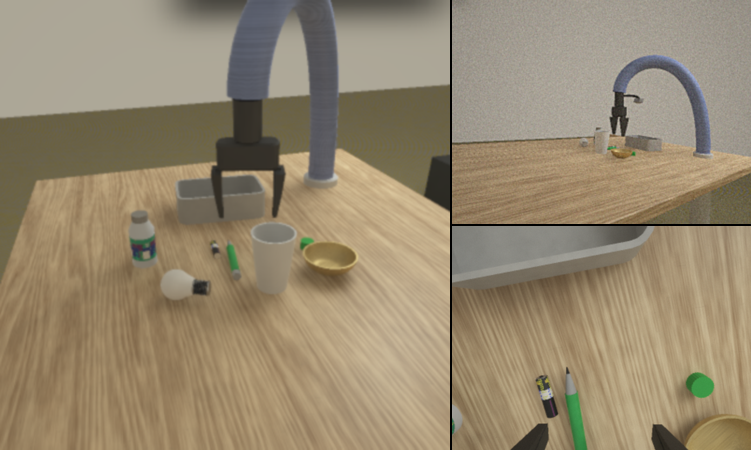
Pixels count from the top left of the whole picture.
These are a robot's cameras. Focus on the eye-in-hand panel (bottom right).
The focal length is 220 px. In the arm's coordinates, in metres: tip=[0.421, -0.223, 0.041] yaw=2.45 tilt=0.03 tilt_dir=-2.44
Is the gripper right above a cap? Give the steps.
Cap: at (699, 385)
Spot straight below the gripper: (600, 395)
Gap right in the picture ≈ 0.112 m
Gap up in the picture ≈ 0.020 m
Picture right, in the arm's axes = (cos(yaw), sin(yaw)) = (cos(2.45), sin(2.45)) = (-0.770, 0.638)
Picture up, in the arm's axes = (-sin(yaw), cos(yaw)) = (-0.638, -0.770)
Move = gap right × picture right + gap up × picture up = 0.112 × (-0.770, 0.638) + 0.020 × (-0.638, -0.770) = (-0.099, 0.056) m
New position = tip + move = (0.421, -0.223) + (-0.099, 0.056) = (0.322, -0.167) m
Length of the move = √((-0.099)² + 0.056²) = 0.114 m
Lined up (within 0.02 m)? 0.114 ≥ 0.02, so no
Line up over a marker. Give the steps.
Marker: at (576, 423)
Spot straight below the gripper: (600, 395)
Gap right in the picture ≈ -0.028 m
Gap up in the picture ≈ -0.029 m
Picture right, in the arm's axes = (cos(yaw), sin(yaw)) = (cos(2.45), sin(2.45)) = (-0.770, 0.638)
Picture up, in the arm's axes = (-sin(yaw), cos(yaw)) = (-0.638, -0.770)
Move = gap right × picture right + gap up × picture up = -0.028 × (-0.770, 0.638) + (-0.029) × (-0.638, -0.770) = (0.040, 0.004) m
New position = tip + move = (0.421, -0.223) + (0.040, 0.004) = (0.461, -0.219) m
Length of the move = √(0.040² + 0.004²) = 0.040 m
Lined up before the move (within 0.02 m)? 0.040 ≥ 0.02, so no
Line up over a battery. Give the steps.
Battery: at (547, 396)
Spot straight below the gripper: (600, 395)
Gap right in the picture ≈ -0.061 m
Gap up in the picture ≈ 0.004 m
Picture right, in the arm's axes = (cos(yaw), sin(yaw)) = (cos(2.45), sin(2.45)) = (-0.770, 0.638)
Picture up, in the arm's axes = (-sin(yaw), cos(yaw)) = (-0.638, -0.770)
Move = gap right × picture right + gap up × picture up = -0.061 × (-0.770, 0.638) + 0.004 × (-0.638, -0.770) = (0.044, -0.042) m
New position = tip + move = (0.421, -0.223) + (0.044, -0.042) = (0.465, -0.265) m
Length of the move = √(0.044² + (-0.042)²) = 0.061 m
Lined up before the move (within 0.02 m)? 0.061 ≥ 0.02, so no
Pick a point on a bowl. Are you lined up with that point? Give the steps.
Bowl: at (727, 447)
Spot straight below the gripper: (600, 395)
Gap right in the picture ≈ 0.165 m
Gap up in the picture ≈ -0.070 m
Picture right, in the arm's axes = (cos(yaw), sin(yaw)) = (cos(2.45), sin(2.45)) = (-0.770, 0.638)
Picture up, in the arm's axes = (-sin(yaw), cos(yaw)) = (-0.638, -0.770)
Move = gap right × picture right + gap up × picture up = 0.165 × (-0.770, 0.638) + (-0.070) × (-0.638, -0.770) = (-0.082, 0.159) m
New position = tip + move = (0.421, -0.223) + (-0.082, 0.159) = (0.339, -0.064) m
Length of the move = √((-0.082)² + 0.159²) = 0.179 m
Lined up (within 0.02 m)? 0.179 ≥ 0.02, so no
